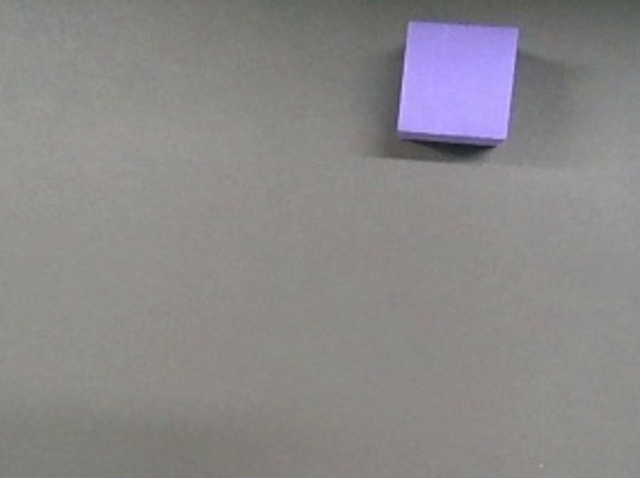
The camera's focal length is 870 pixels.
Question: Jaw opening for the purple block? In centimetres, please. Reply in plain English.
Answer: Maybe 6.1 cm.

Question: What's the camera's distance to the purple block? In centimetres, please. Reply in plain English.
Answer: Roughly 48.3 cm.

